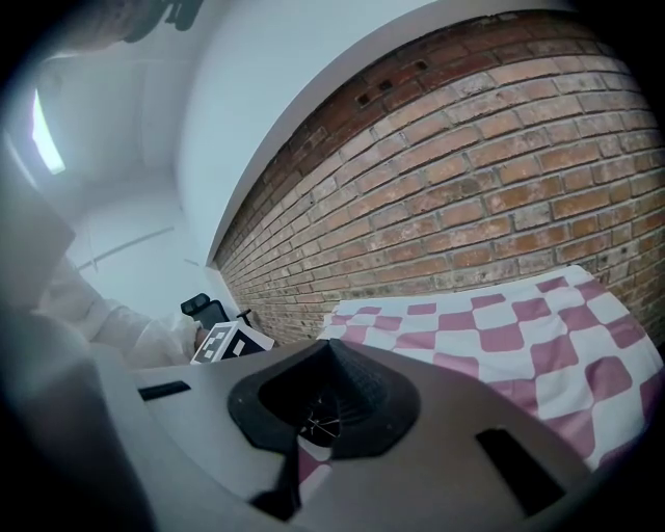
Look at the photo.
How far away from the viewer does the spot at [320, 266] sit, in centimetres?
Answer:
approx. 67.8 centimetres
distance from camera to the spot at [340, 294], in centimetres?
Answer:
approx. 67.5 centimetres
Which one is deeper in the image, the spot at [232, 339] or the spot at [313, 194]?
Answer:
the spot at [313, 194]
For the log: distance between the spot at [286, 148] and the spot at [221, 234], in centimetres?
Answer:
approx. 90.6 centimetres
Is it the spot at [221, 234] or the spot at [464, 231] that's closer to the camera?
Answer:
the spot at [464, 231]
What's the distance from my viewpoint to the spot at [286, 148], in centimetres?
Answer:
approx. 53.6 centimetres
